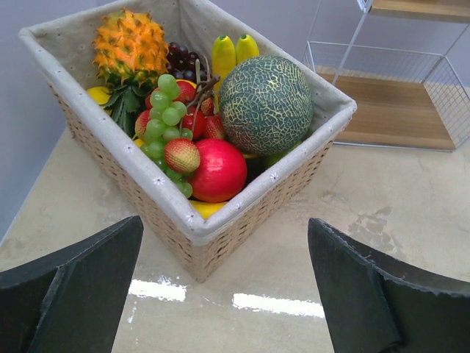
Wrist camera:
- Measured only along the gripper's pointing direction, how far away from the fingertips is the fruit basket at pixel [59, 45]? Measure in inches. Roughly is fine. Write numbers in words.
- twelve inches
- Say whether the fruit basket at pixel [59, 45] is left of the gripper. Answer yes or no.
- yes
